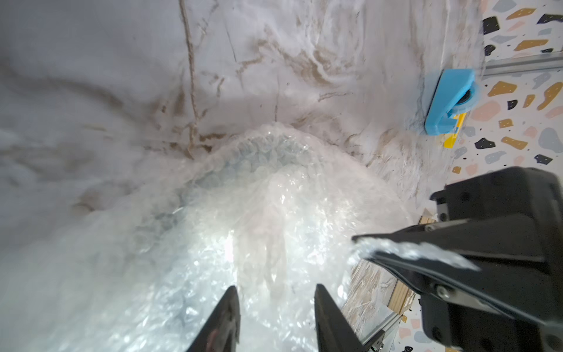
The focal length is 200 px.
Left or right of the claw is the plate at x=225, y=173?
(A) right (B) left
B
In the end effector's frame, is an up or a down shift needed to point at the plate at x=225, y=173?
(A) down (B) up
B
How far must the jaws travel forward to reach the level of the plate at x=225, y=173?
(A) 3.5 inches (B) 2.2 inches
B
